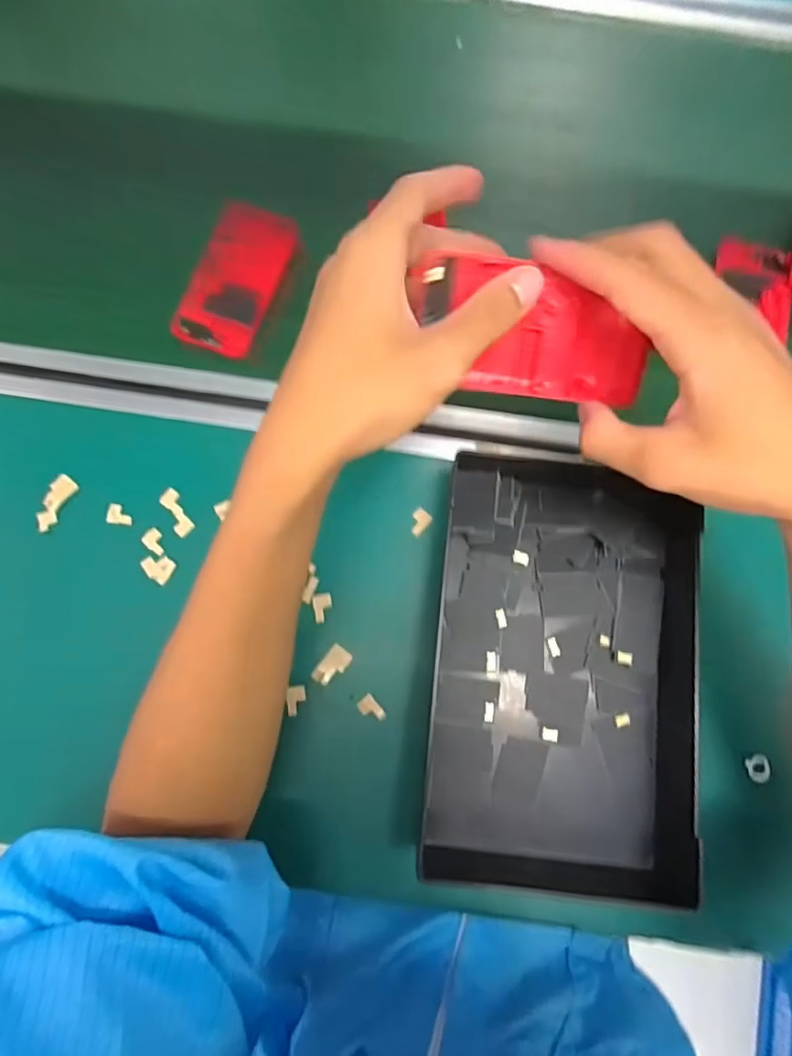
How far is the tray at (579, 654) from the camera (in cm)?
36.7
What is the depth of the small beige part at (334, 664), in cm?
38.4
